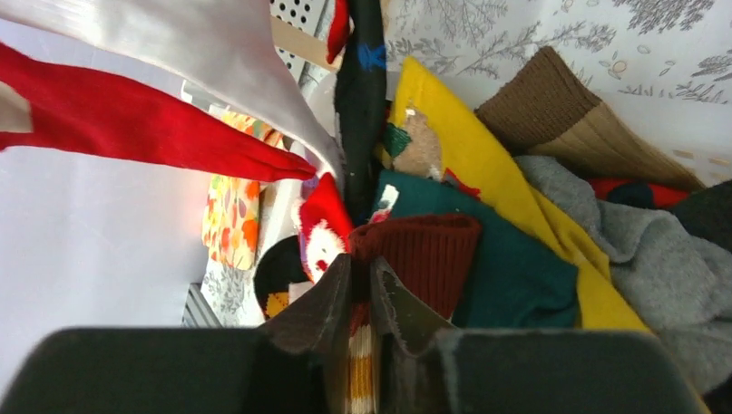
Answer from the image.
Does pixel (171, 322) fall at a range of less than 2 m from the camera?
yes

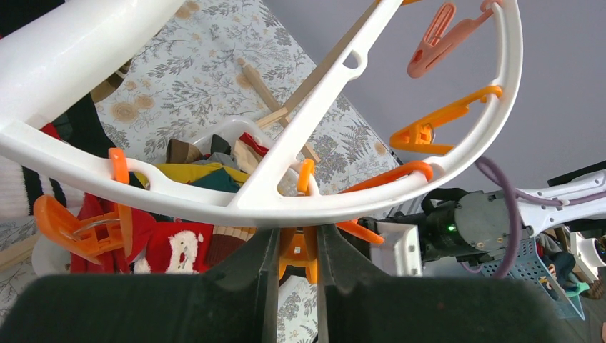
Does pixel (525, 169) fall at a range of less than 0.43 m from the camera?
no

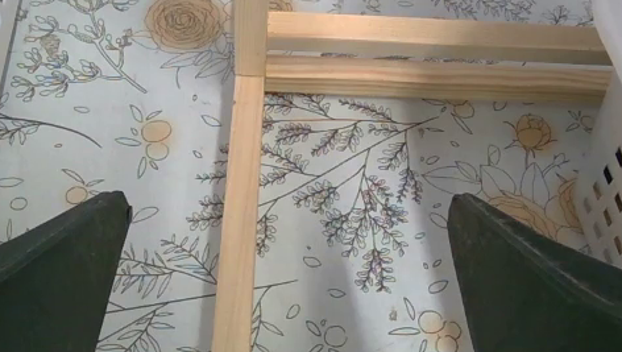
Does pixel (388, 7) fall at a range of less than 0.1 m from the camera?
no

